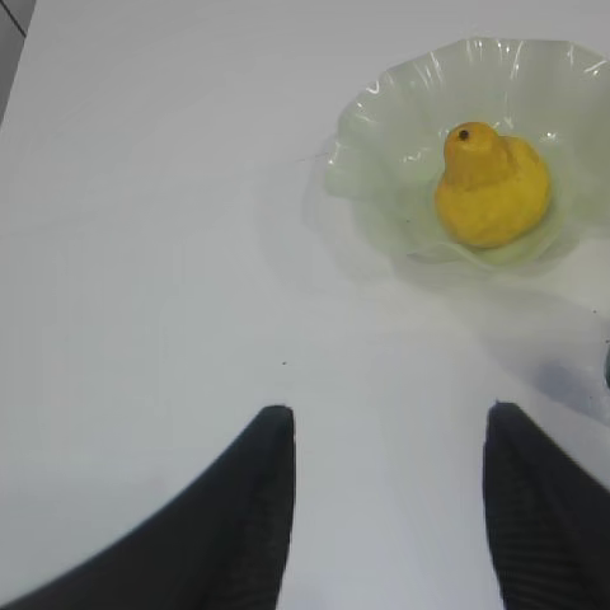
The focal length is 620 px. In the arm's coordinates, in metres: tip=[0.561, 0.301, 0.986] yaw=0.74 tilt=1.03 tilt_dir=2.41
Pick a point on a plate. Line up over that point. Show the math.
Plate: at (376, 108)
Going straight down, the gripper lands: below the picture
Offset right in the picture ~ -0.033 m
Offset up in the picture ~ 0.338 m
Picture right, in the arm's axes = (cos(yaw), sin(yaw)) = (cos(0.74), sin(0.74)) = (0.738, 0.674)
Picture up, in the arm's axes = (-sin(yaw), cos(yaw)) = (-0.674, 0.738)
Move = offset right * picture right + offset up * picture up = -0.033 * (0.738, 0.674) + 0.338 * (-0.674, 0.738) = (-0.252, 0.227) m
New position = tip + move = (0.561, 0.301) + (-0.252, 0.227) = (0.309, 0.528) m
Distance to move = sqrt((-0.252)**2 + 0.227**2) = 0.339 m
Lined up to begin with (within 0.02 m)? 0.339 >= 0.02, so no
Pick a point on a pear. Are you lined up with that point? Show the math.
Pear: at (492, 187)
Going straight down, the gripper lands: below the picture
Offset right in the picture ~ 0.041 m
Offset up in the picture ~ 0.232 m
Picture right, in the arm's axes = (cos(yaw), sin(yaw)) = (cos(0.74), sin(0.74)) = (0.738, 0.674)
Picture up, in the arm's axes = (-sin(yaw), cos(yaw)) = (-0.674, 0.738)
Move = offset right * picture right + offset up * picture up = 0.041 * (0.738, 0.674) + 0.232 * (-0.674, 0.738) = (-0.126, 0.199) m
New position = tip + move = (0.561, 0.301) + (-0.126, 0.199) = (0.435, 0.500) m
Distance to move = sqrt((-0.126)**2 + 0.199**2) = 0.236 m
Lined up (within 0.02 m)? 0.236 >= 0.02, so no
